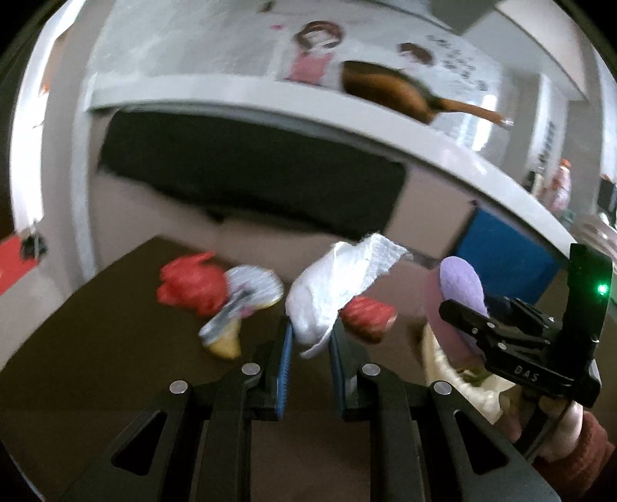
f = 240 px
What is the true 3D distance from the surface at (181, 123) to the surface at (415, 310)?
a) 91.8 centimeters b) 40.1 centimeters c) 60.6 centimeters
c
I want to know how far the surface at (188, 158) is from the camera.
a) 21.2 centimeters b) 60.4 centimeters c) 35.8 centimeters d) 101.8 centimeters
c
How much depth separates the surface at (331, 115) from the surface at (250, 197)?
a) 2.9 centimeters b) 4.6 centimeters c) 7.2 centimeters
c
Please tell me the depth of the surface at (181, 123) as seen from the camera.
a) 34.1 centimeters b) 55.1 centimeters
a
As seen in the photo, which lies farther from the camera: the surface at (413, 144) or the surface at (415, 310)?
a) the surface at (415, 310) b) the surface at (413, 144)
a
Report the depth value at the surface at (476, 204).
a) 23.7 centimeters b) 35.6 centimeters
b
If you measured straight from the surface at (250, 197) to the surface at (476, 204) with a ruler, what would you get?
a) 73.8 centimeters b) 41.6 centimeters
b
